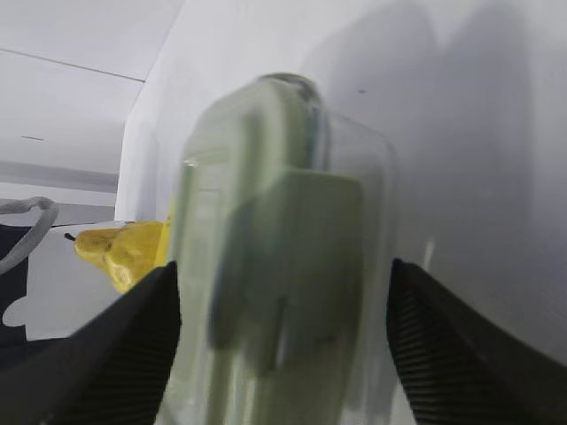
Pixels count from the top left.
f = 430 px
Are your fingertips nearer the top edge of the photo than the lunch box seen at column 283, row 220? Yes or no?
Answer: No.
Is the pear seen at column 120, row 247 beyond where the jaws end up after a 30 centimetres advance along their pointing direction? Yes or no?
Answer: No
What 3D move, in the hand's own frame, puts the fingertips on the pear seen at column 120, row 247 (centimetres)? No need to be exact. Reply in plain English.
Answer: In the end effector's own frame, reaching the pear seen at column 120, row 247 takes a move of 13 centimetres left, 12 centimetres down and 22 centimetres forward.
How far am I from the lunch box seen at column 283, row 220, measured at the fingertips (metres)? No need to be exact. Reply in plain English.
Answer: The lunch box seen at column 283, row 220 is located 0.02 metres from the end effector's fingertips.
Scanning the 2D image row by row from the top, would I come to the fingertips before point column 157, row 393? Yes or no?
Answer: Yes.
